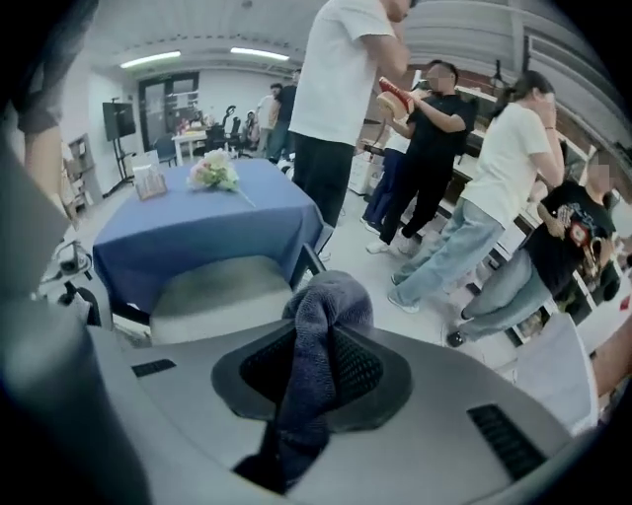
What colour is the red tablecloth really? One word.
Blue
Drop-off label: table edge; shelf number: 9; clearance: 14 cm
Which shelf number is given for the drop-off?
Shelf number 9
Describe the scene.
Several people stand in a bright indoor room, some with their hands raised near their faces. A table with a blue cloth and a bunch of flowers stands to the left, with a chair beside it. In the foreground, a dark piece of fabric lies over a grey surface with a dark recess.
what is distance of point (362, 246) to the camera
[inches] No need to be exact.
56 inches
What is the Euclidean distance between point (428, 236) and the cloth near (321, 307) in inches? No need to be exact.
62 inches
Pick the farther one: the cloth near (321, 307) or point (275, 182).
point (275, 182)
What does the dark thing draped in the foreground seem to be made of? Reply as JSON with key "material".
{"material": "fabric"}
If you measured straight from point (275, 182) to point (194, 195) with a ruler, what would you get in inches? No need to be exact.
10 inches
